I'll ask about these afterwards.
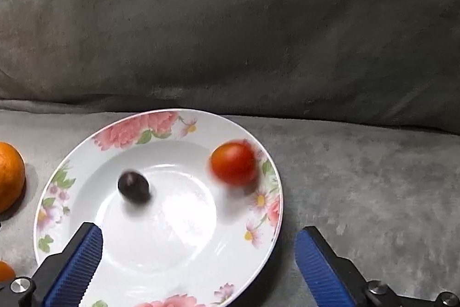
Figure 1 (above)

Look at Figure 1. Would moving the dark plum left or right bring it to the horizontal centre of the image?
Right.

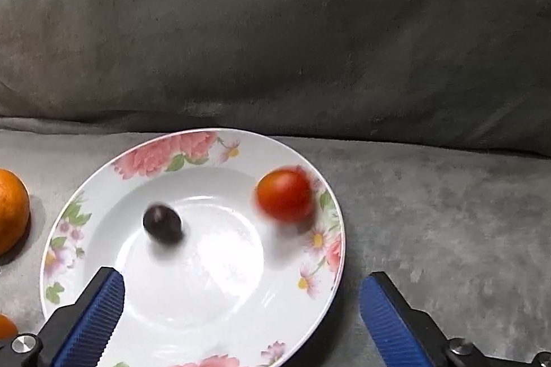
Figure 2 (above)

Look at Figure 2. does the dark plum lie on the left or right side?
Left.

